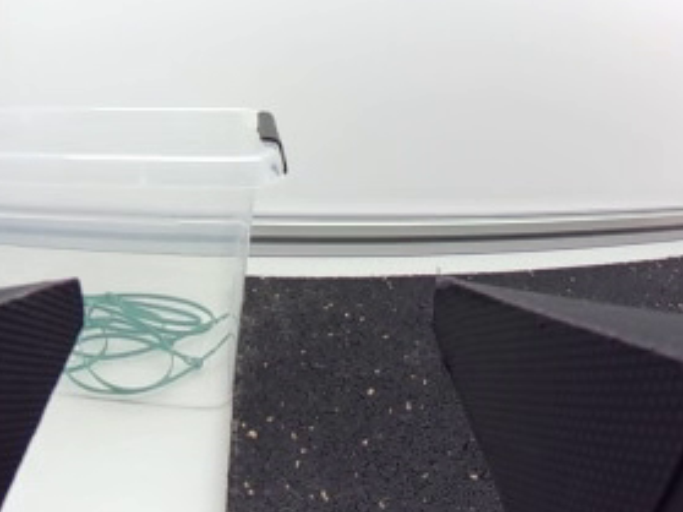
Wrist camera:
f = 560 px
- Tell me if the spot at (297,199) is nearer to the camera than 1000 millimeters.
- yep
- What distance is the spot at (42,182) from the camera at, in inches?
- ~10.3 inches
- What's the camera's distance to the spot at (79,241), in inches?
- ~11.4 inches
